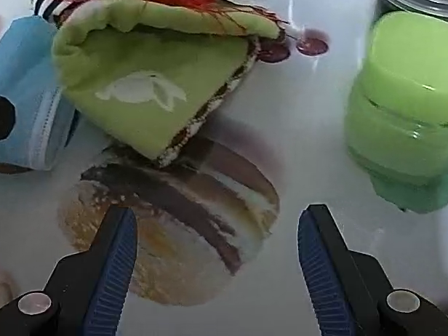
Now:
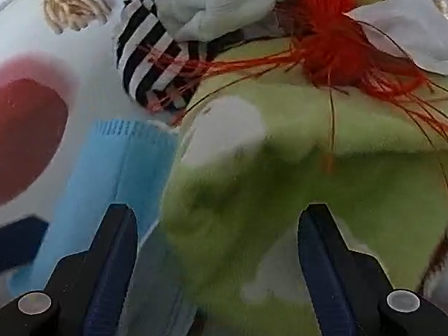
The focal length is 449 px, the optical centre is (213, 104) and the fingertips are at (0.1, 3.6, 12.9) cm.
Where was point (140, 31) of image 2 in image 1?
out of view
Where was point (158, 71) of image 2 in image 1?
[58, 2]
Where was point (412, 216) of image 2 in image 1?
[204, 70]
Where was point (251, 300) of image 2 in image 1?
[100, 98]
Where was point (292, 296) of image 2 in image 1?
[125, 99]
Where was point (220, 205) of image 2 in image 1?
[84, 43]
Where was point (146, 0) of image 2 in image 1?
out of view
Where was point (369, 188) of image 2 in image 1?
[181, 57]
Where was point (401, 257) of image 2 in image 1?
[194, 88]
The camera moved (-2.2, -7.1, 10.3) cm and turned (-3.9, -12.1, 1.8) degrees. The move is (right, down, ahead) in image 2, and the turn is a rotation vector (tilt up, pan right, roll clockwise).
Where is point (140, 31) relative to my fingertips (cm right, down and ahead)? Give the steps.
Same point in image 1: out of view, so can't triangulate
Estimated depth ≈ 18.9 cm
Right of the camera = (x - centre x) * depth / focal length = (140 - 213) * 18.9 / 449 = -3.1 cm
Down from the camera = (y - centre y) * depth / focal length = (31 - 104) * 18.9 / 449 = -3.1 cm
Offset = (right, down, depth) - fingertips = (-3.1, -3.1, 18.9) - (0.1, 3.6, 12.9) = (-3.2, -6.7, 6.0) cm
Between the fingers? no
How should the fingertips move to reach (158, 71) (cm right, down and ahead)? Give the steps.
Same point in image 1: (58, 2)
Lens distortion: too large to triangulate
Estimated depth ≈ 18.8 cm
Right of the camera = (x - centre x) * depth / focal length = (158 - 213) * 18.8 / 449 = -2.3 cm
Down from the camera = (y - centre y) * depth / focal length = (71 - 104) * 18.8 / 449 = -1.4 cm
Offset = (right, down, depth) - fingertips = (-2.3, -1.4, 18.8) - (0.1, 3.6, 12.9) = (-2.4, -5.0, 5.9) cm
Between the fingers? no
